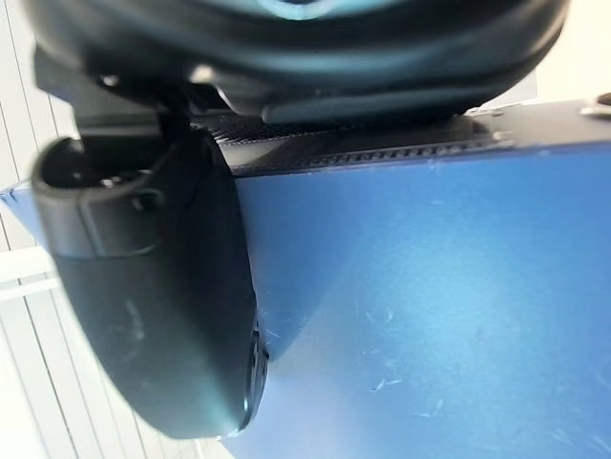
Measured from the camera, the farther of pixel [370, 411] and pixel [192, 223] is pixel [370, 411].
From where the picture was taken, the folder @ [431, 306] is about six centimetres away.
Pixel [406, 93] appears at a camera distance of six centimetres.
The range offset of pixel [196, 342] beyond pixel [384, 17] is two centimetres.
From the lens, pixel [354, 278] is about seven centimetres away.
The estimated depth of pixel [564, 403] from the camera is six centimetres.
